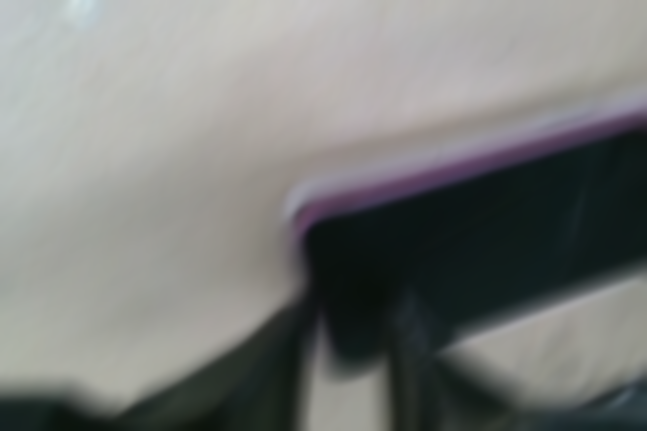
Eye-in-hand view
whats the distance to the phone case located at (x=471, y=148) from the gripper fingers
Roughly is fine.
Close to 6cm.
